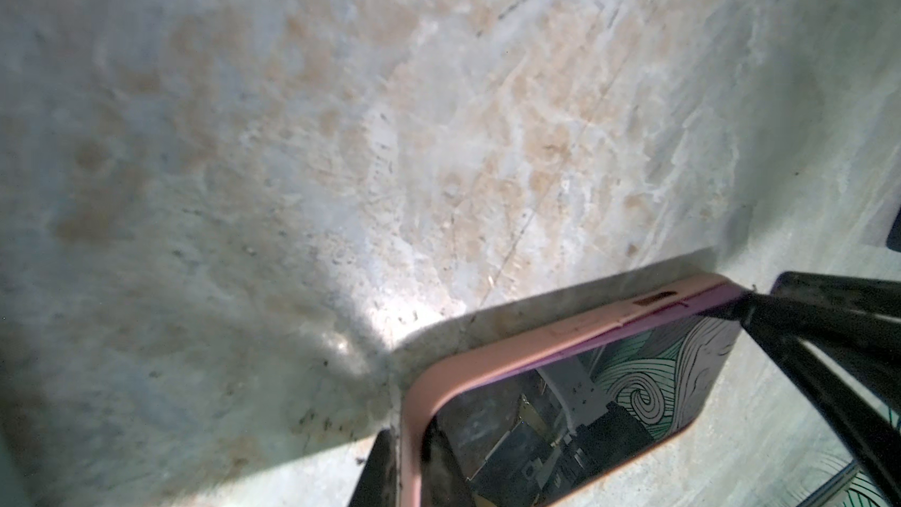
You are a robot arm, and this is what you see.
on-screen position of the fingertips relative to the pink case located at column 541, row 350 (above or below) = Below
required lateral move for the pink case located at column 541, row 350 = Right
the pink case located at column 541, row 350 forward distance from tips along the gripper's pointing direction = 0.017 meters
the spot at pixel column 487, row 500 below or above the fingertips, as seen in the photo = Below
